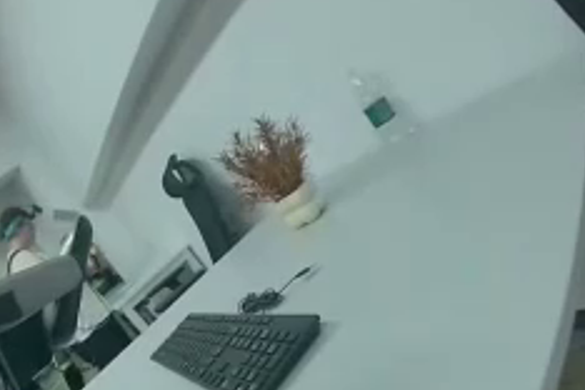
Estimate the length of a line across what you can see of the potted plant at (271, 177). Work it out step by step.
Actual size ~ 17.4 cm
Edges: (245, 196), (307, 154)
Apparent size = sqrt((307 - 245)**2 + (196 - 154)**2) = 75 px
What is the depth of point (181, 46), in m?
1.275
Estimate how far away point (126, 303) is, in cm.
210.7
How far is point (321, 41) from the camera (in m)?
0.922
